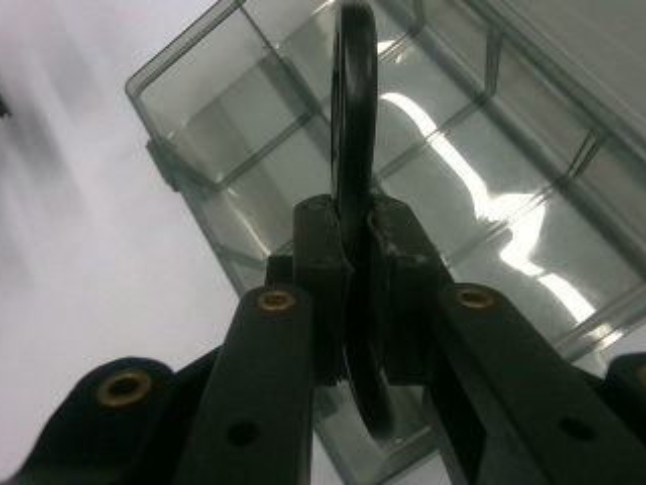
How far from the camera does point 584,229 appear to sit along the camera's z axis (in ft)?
0.548

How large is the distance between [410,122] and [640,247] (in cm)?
10.1

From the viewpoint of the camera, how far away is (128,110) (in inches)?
10.03

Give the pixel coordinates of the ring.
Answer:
(354, 112)

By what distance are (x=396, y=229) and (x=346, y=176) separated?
0.59 inches

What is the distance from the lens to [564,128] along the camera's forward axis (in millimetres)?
176

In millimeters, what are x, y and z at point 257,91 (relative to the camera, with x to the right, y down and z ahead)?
(-34, -78, 227)

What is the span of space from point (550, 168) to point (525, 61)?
4.3cm

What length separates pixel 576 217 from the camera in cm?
16.9

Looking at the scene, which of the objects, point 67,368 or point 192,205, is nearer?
point 192,205

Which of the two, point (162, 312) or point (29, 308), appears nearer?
point (162, 312)

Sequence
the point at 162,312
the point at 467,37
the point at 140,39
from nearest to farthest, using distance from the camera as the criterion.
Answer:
1. the point at 467,37
2. the point at 162,312
3. the point at 140,39

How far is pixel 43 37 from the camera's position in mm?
296

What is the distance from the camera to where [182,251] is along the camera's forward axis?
0.222m

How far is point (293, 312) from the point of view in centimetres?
7.3

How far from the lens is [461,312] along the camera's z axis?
72 millimetres

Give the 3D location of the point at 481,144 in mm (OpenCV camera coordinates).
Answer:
(67, -41, 186)

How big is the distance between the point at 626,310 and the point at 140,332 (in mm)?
212
